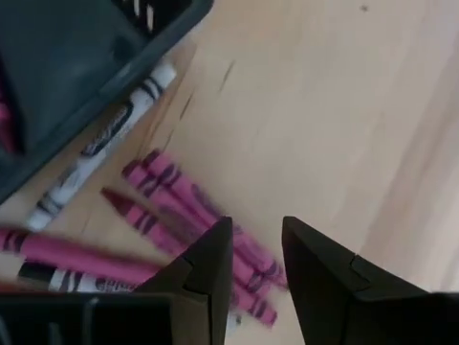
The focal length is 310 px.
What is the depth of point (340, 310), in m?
0.063
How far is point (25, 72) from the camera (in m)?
0.121
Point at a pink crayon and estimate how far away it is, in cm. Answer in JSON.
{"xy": [45, 249], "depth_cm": 12.2}
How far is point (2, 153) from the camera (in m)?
0.121
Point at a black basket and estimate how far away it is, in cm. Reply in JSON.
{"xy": [75, 49], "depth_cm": 12.4}
